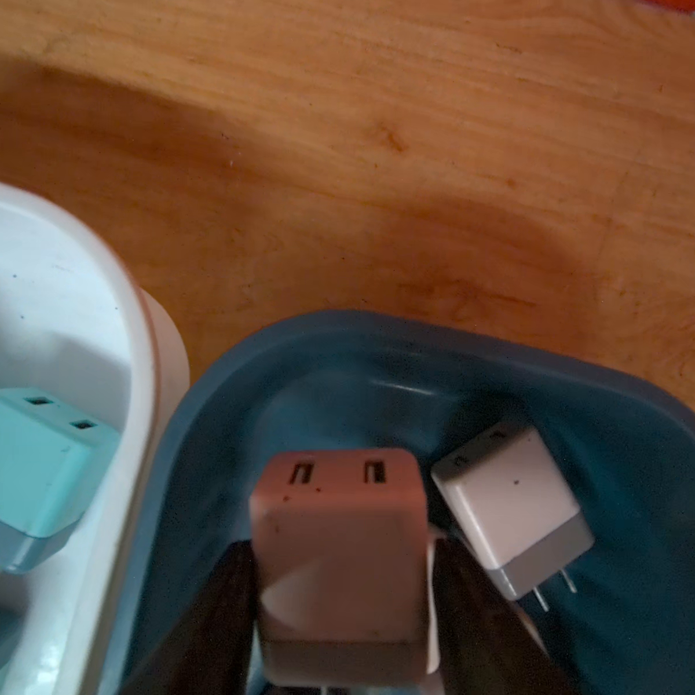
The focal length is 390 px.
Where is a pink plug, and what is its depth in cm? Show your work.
Pixel: (336, 517)
Edges: (258, 572), (432, 565)
Span in pixels = sqrt((432 - 258)^2 + (572 - 565)^2) = 174 px
Real span ≈ 3.7 cm
Distance from the camera = focal length * real span / span in pixels = 390 * 3.7 / 174 = 8.3 cm
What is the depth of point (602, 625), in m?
0.139
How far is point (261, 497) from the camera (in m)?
0.082
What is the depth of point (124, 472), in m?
0.098
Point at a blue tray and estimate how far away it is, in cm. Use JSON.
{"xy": [643, 421], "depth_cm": 11.3}
